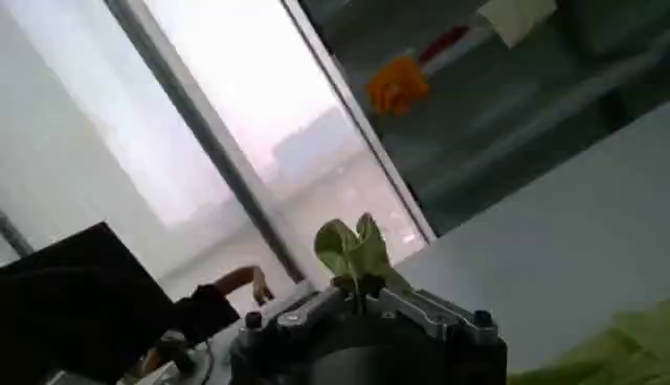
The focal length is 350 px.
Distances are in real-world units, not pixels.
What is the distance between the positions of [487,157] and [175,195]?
5.072ft

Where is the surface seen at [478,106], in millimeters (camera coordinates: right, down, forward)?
(618, -392, 1489)

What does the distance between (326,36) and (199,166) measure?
0.956m

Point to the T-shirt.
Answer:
(356, 252)

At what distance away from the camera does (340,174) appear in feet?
5.779

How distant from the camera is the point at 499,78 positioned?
1.469 meters

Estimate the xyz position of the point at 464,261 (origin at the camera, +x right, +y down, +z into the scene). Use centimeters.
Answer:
(20.0, 10.0, 53.8)

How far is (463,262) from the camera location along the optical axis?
1.761ft

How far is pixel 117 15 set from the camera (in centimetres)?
164.2

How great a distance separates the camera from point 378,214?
1790mm

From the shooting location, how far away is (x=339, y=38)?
1474 mm

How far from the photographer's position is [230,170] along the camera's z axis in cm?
180.2

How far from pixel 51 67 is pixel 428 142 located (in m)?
1.890

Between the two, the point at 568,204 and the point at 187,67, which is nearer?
the point at 568,204

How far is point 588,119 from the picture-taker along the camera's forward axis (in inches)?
57.42

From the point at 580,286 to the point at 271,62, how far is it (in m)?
1.600

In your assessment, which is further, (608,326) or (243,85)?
(243,85)

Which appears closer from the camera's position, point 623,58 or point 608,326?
point 608,326
